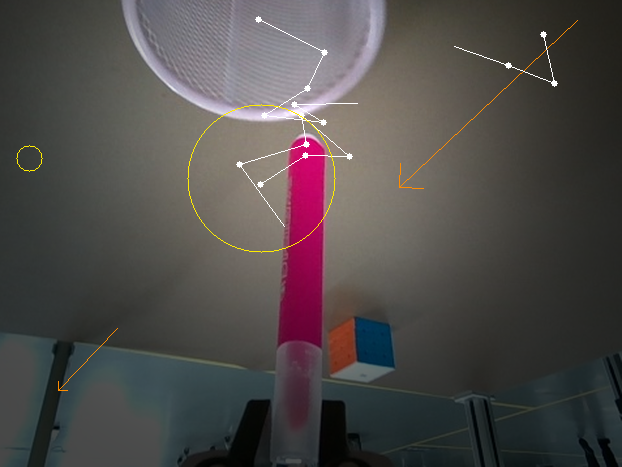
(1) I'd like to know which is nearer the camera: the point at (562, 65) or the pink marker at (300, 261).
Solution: pink marker at (300, 261)
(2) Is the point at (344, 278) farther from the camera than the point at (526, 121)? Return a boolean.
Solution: true
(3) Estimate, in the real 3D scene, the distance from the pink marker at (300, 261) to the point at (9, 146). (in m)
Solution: 0.292
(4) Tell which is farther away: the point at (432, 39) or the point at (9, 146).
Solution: point at (9, 146)
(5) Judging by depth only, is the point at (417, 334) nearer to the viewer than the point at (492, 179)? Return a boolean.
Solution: false
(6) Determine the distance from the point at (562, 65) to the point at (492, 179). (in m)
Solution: 0.113
